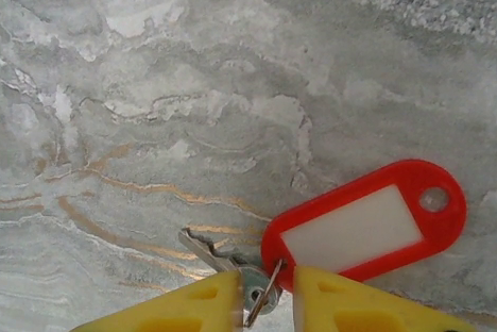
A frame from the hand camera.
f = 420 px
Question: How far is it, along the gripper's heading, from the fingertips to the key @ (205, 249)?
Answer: About 1.6 centimetres.

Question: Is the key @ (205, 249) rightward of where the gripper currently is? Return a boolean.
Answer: False

